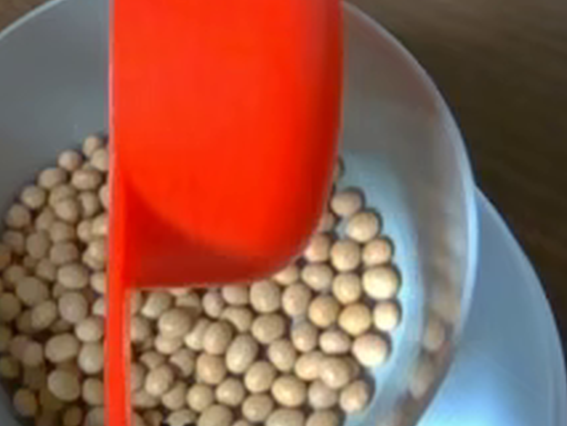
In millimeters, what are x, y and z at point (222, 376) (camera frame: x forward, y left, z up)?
(188, 14, -35)

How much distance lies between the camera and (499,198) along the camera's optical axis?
0.802 ft

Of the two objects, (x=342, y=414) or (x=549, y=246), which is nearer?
(x=342, y=414)

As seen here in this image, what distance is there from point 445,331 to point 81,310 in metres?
0.08

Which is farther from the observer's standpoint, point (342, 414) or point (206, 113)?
point (342, 414)

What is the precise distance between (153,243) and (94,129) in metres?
0.12

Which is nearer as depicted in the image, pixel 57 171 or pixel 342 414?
pixel 342 414

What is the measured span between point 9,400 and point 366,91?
10.2cm

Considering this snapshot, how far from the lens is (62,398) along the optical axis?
0.18m

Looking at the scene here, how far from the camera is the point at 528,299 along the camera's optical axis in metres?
0.20

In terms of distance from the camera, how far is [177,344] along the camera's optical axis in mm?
190

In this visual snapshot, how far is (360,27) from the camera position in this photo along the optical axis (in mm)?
171

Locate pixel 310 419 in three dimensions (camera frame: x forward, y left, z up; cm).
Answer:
(18.4, -0.5, -4.3)

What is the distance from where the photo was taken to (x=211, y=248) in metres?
0.10

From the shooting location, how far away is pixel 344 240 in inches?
7.71

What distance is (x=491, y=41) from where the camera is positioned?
0.26 metres

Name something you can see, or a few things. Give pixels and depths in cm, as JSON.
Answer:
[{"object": "scoop", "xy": [230, 49], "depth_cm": 9.8}, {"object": "beans", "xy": [198, 344], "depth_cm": 19.0}]
